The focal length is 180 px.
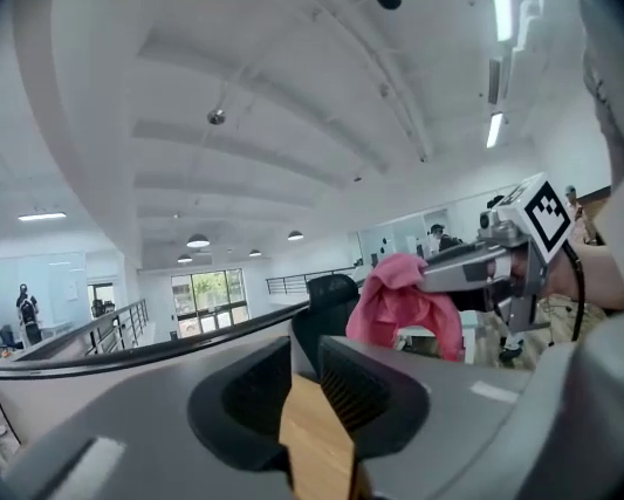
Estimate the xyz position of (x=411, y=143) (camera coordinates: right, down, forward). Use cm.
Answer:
(219.2, -235.1, 328.2)

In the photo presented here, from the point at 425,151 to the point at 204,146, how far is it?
4.804m

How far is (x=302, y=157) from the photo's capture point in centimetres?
388.1

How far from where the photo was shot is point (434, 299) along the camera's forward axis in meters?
0.166

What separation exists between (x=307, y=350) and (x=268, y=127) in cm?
337.0

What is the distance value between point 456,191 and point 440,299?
527.1 cm

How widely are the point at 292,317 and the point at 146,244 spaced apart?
6.501 m

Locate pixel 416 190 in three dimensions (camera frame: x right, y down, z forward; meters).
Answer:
(2.885, -1.663, 4.389)

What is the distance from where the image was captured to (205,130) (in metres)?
2.335

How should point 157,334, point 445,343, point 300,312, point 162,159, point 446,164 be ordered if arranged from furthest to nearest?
point 157,334
point 446,164
point 162,159
point 300,312
point 445,343

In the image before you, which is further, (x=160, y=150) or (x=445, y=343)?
(x=160, y=150)

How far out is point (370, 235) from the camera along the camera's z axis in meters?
5.591

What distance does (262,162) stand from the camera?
3475 mm

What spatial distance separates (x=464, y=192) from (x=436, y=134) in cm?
164.8

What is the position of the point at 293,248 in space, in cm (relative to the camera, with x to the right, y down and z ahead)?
(-69.4, -4.5, 649.7)

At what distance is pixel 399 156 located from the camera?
4107 mm

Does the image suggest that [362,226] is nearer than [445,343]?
No

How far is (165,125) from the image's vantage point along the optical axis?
1.908 meters

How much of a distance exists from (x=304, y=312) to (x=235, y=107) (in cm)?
289.0

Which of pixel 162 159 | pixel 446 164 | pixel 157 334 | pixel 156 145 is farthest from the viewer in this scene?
pixel 157 334

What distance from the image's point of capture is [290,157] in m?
3.792

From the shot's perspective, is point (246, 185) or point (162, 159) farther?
point (246, 185)

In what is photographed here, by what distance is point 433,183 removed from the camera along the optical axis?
4.057 meters
